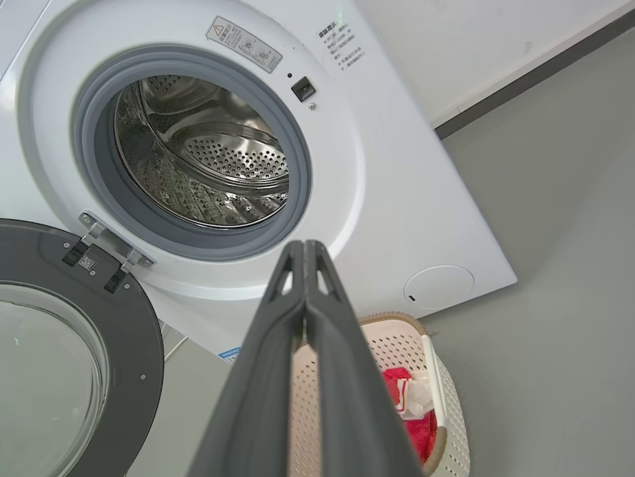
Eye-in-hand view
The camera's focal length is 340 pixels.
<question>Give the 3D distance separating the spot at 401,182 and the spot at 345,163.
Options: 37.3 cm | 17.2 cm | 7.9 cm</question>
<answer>7.9 cm</answer>
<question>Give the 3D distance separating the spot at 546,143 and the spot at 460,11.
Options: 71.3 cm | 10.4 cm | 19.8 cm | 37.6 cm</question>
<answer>37.6 cm</answer>
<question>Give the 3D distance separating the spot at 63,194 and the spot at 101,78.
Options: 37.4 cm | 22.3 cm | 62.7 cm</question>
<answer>22.3 cm</answer>
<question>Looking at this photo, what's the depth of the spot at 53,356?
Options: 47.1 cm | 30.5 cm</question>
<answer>47.1 cm</answer>
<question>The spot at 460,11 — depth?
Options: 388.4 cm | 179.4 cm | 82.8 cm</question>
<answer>82.8 cm</answer>
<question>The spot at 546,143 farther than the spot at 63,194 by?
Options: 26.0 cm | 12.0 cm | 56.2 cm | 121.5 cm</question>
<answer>26.0 cm</answer>
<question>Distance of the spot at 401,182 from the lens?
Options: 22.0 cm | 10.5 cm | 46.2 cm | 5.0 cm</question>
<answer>46.2 cm</answer>
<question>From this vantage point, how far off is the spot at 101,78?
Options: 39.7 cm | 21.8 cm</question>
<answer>39.7 cm</answer>
